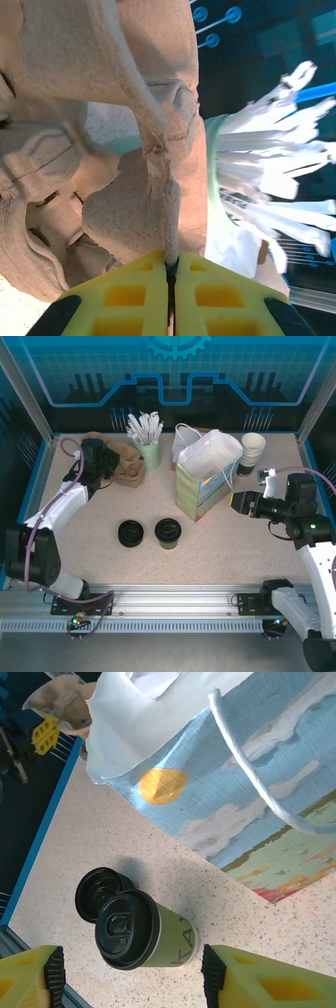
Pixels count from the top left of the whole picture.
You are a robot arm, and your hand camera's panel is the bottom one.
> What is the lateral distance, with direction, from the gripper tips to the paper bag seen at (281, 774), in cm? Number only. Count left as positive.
-9.7
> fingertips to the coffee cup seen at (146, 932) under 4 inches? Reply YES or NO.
NO
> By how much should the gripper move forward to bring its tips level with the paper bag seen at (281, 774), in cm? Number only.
12.6
